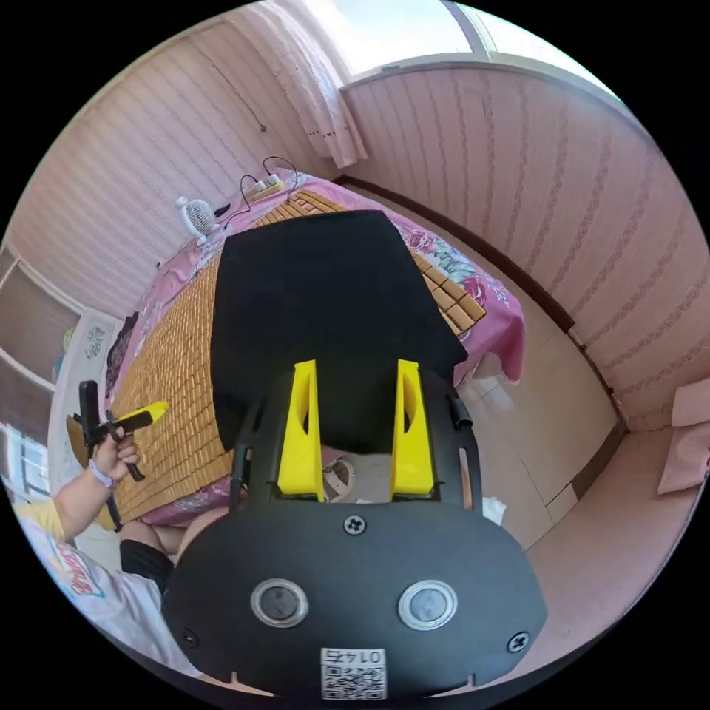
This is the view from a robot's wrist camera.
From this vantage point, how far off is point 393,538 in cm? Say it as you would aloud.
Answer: four centimetres
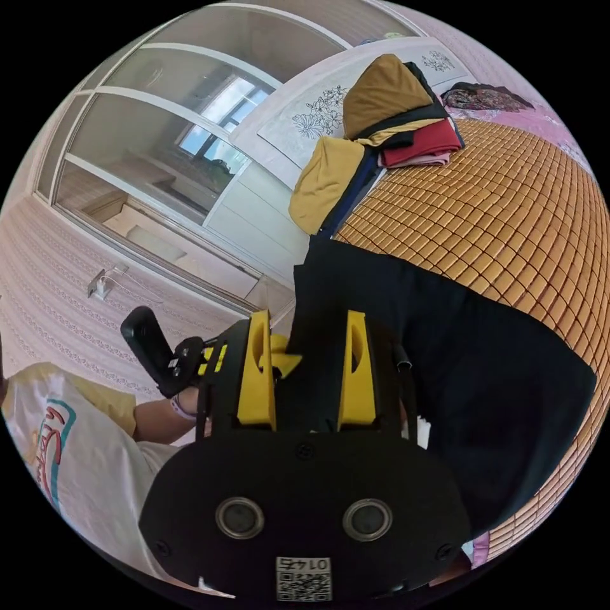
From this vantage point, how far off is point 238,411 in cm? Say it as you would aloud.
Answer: six centimetres
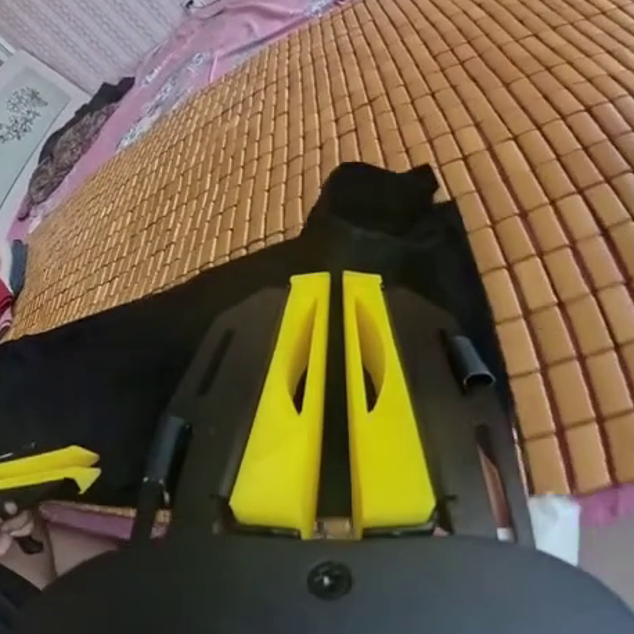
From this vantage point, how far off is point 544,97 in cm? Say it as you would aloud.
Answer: twenty-nine centimetres
